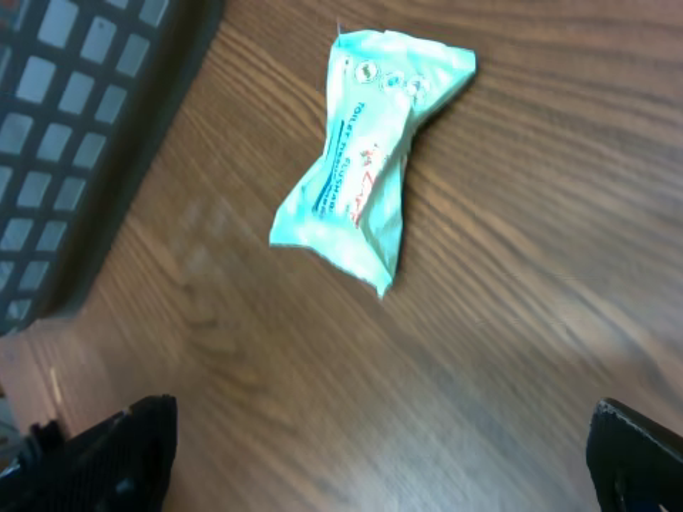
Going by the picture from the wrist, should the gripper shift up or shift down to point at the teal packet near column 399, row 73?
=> Up.
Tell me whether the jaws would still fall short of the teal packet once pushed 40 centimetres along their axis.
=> No.
